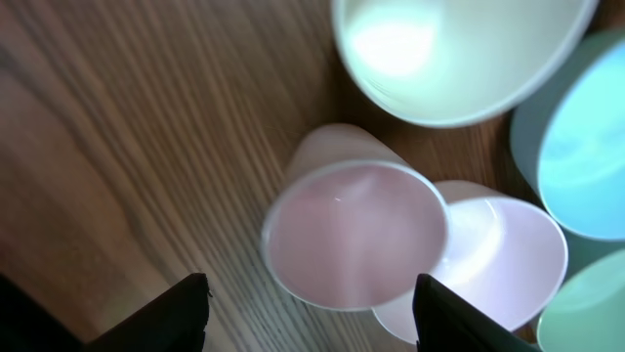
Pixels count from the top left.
How much distance separates the camera from the point at (x=573, y=328)? Answer in cm. Format: JSON Answer: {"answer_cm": 25.1}
how far between the point at (x=292, y=191) and the point at (x=332, y=314)
Answer in cm. Format: JSON Answer: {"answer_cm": 18.7}
Distance of the point at (x=533, y=92) from the lens? Answer in cm. Format: JSON Answer: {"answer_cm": 17.2}
Distance from camera to the point at (x=75, y=306) minus distance to the point at (x=473, y=116): what is it? Answer in cm. Format: JSON Answer: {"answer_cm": 14.5}
how far apart the point at (x=533, y=92) and the point at (x=573, y=328)
Answer in cm. Format: JSON Answer: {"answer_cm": 20.5}
What's the z-distance of the point at (x=493, y=173) from the camera? Answer in cm. Format: JSON Answer: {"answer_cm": 21.2}
For this image, determine the depth of the point at (x=292, y=191). Answer in cm. Format: JSON Answer: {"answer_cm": 11.5}
